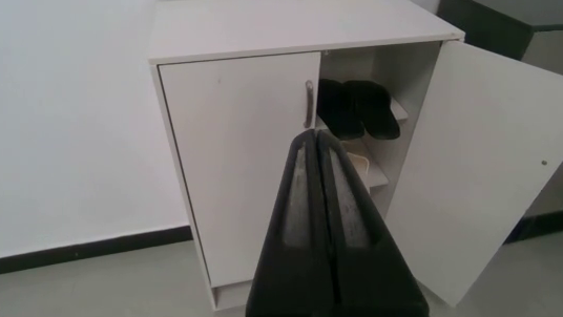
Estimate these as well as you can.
Compute the depth of the spot at pixel column 14, row 229 in camera coordinates.
(A) 90.3 cm
(B) 160.6 cm
=> A
how far away is the spot at pixel column 115, row 86 from the camera in this shot
(A) 72.1 cm
(B) 274.8 cm
(C) 140.7 cm
(D) 36.9 cm
=> A
Say how far the spot at pixel column 115, row 86 is from the spot at pixel column 39, row 163.
(A) 13.9 cm
(B) 27.6 cm
=> B
The spot at pixel column 20, row 54 to the spot at pixel column 14, row 229, how far?
(A) 175.8 cm
(B) 50.2 cm
(C) 94.0 cm
=> B
If I'm looking through this camera, how far away is the spot at pixel column 549, row 238?
(A) 113.2 cm
(B) 61.7 cm
=> A
What depth does the camera see the spot at pixel column 20, row 54 at?
(A) 64.8 cm
(B) 40.4 cm
=> A
Estimate the camera's range to the spot at pixel column 206, row 16.
(A) 12.2 cm
(B) 5.7 cm
(C) 55.9 cm
(D) 26.1 cm
=> C
Is the spot at pixel column 99, row 28 nearer to the camera than the spot at pixel column 39, row 163, or the other way round?
(A) the spot at pixel column 99, row 28
(B) the spot at pixel column 39, row 163
=> A
